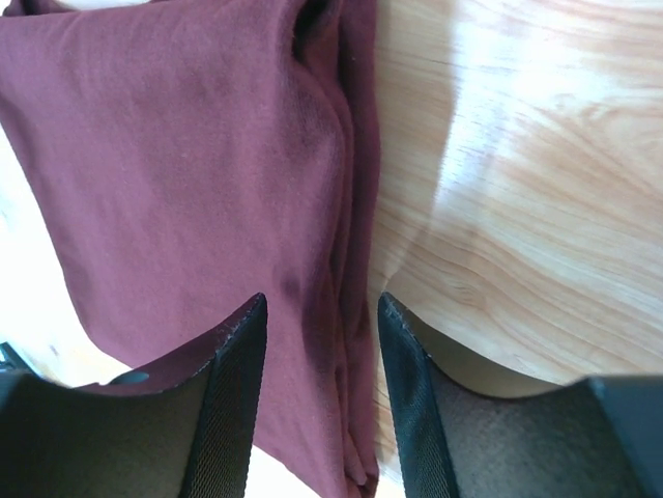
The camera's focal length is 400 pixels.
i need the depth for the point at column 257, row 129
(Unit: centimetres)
13.4 cm.

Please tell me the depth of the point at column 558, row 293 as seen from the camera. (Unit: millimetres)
111 mm.

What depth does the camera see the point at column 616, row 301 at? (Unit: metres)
0.103 m.

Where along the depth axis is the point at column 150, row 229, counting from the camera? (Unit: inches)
7.9 in.

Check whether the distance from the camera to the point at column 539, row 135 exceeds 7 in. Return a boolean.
False

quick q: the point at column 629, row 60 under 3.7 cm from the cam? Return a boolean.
False

